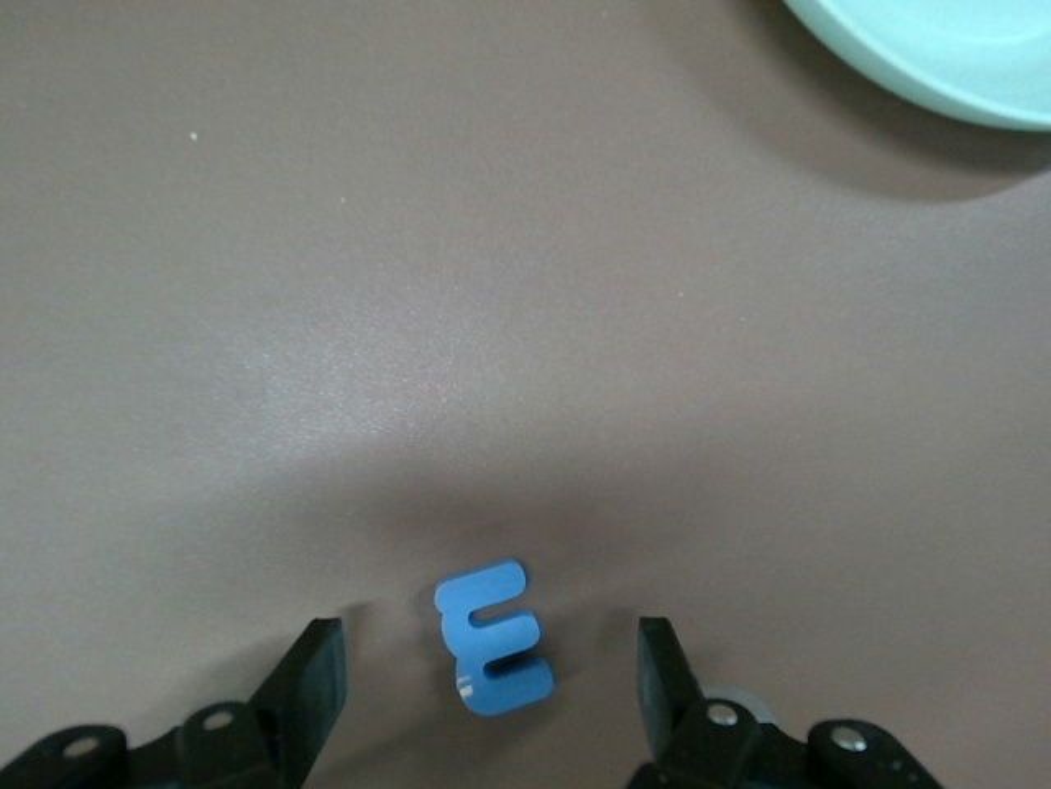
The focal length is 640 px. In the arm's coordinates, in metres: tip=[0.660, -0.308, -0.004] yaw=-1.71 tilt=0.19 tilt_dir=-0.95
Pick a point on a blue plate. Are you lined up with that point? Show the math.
Blue plate: pixel (964, 58)
Going straight down, the gripper lands at: (490, 641)
Gap right in the image: about 0.146 m
Gap up in the image: about 0.165 m
Image right, in the arm's axes = (cos(yaw), sin(yaw)) = (cos(-1.71), sin(-1.71)) = (-0.139, -0.990)
Image up, in the arm's axes = (-sin(yaw), cos(yaw)) = (0.990, -0.139)
Move = gap right * image right + gap up * image up = 0.146 * (-0.139, -0.990) + 0.165 * (0.990, -0.139) = (0.143, -0.167) m
Goal = tip + move = (0.660, -0.308) + (0.143, -0.167) = (0.803, -0.475) m
Length of the move = sqrt(0.143^2 + (-0.167)^2) = 0.220 m
Lined up (within 0.02 m)? 0.220 >= 0.02, so no
